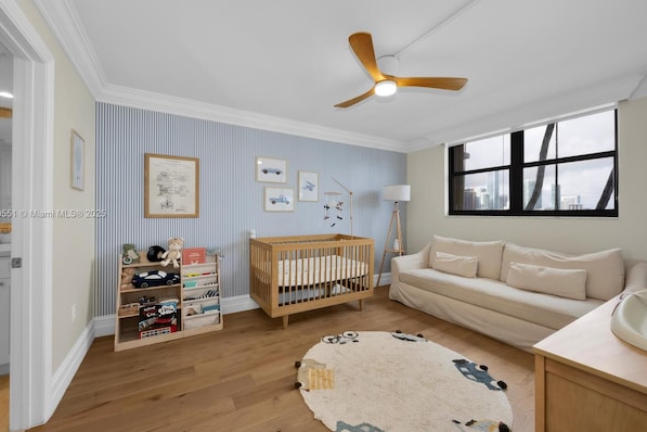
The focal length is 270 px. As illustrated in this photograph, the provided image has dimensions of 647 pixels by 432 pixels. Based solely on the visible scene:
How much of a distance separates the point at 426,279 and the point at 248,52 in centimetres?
294

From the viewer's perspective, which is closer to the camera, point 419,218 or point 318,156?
point 318,156

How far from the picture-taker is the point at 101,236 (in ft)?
8.10

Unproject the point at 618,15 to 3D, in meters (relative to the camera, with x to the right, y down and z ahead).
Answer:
(1.77, -1.21, 1.68)

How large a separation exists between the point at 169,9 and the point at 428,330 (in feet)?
10.8

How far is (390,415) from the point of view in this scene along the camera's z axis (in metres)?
1.57

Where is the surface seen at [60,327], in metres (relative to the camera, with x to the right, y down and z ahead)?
(-1.69, 0.71, 1.67)

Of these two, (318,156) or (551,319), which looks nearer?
(551,319)

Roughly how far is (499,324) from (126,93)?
4125mm

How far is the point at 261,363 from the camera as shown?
2105 mm

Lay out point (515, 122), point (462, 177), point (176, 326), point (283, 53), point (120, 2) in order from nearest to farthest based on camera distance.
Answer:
point (120, 2), point (283, 53), point (176, 326), point (515, 122), point (462, 177)

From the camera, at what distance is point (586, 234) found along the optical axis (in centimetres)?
283

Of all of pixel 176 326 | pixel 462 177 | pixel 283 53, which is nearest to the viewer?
pixel 283 53

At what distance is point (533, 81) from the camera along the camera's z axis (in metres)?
2.51

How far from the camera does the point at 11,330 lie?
1369mm

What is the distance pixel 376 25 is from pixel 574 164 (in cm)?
275

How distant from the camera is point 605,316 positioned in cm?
133

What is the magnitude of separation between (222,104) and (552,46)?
2904mm

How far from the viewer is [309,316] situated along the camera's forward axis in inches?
120

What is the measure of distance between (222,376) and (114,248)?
1657 mm

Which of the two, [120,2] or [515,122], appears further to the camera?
[515,122]

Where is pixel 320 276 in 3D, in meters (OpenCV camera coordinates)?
(-0.05, 0.65, 2.93)

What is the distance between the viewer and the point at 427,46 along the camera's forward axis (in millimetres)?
1927
